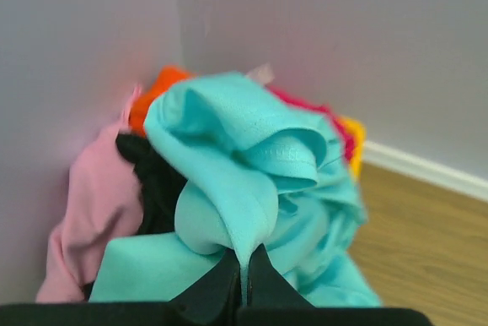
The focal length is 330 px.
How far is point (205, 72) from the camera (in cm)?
50.2
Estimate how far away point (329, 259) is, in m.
0.285
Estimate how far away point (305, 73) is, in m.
0.450
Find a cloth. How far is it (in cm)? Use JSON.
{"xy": [103, 212], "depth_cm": 28.8}
